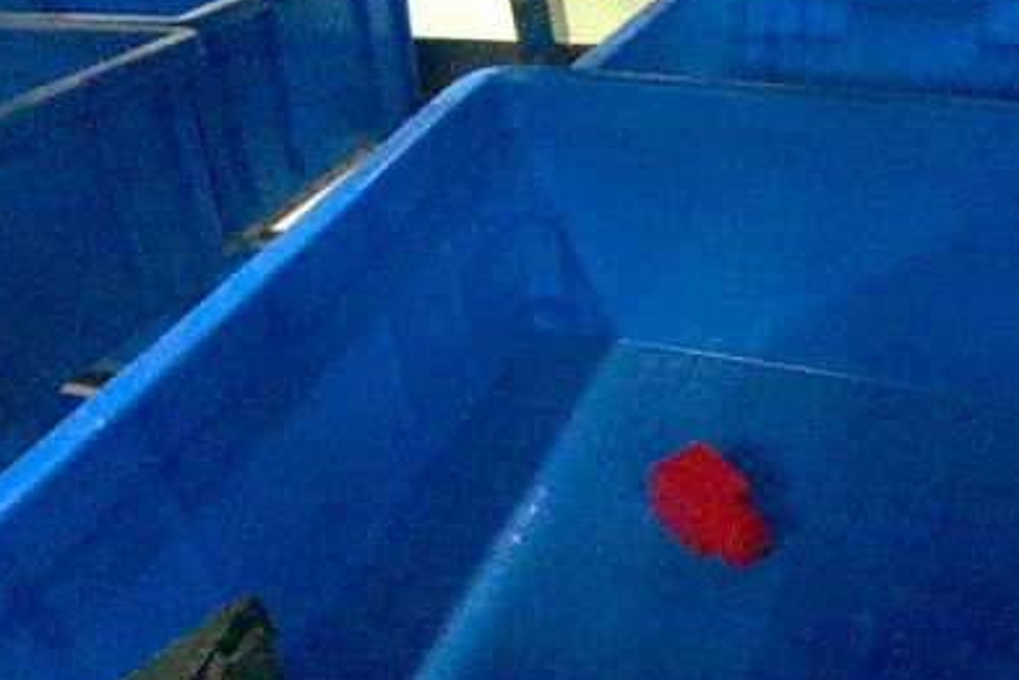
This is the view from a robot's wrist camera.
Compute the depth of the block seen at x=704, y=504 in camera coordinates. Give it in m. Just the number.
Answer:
0.47
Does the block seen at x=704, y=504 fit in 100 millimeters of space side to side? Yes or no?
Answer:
yes
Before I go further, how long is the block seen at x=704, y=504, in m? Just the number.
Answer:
0.06
